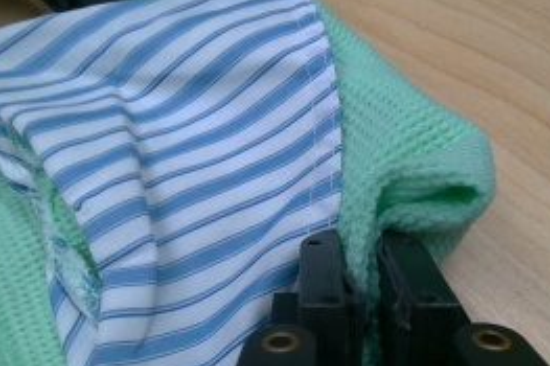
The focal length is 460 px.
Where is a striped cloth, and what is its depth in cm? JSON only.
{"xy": [143, 105], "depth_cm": 12.7}
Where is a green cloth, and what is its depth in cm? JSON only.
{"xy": [419, 180], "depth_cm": 9.4}
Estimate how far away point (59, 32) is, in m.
0.12
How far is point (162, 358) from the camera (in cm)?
9.0
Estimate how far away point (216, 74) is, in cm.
12.4
